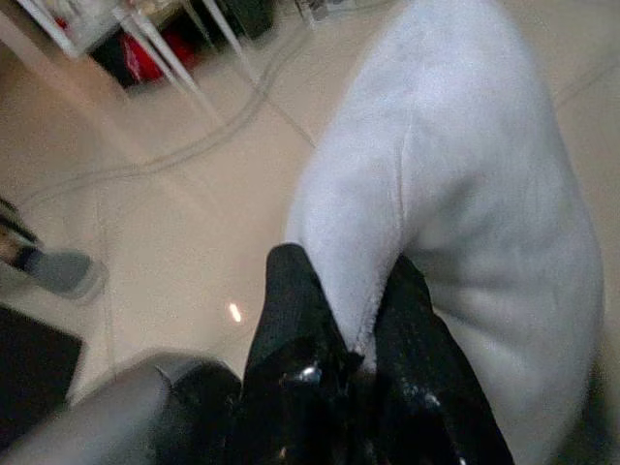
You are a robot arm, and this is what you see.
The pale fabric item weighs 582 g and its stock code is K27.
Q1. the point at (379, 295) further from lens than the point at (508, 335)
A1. No.

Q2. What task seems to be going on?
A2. A gripper seems to be picking up or holding a soft, pale cushion-like item.

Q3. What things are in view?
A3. In view are a pale soft fabric item, black gripper fingers, a shiny tiled floor, a cable, white metal legs, something red and part of a shoe.

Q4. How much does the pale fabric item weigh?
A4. The pale fabric item weighs 582 g.

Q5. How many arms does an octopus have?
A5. Eight arms

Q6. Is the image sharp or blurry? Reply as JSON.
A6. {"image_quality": "blurry"}

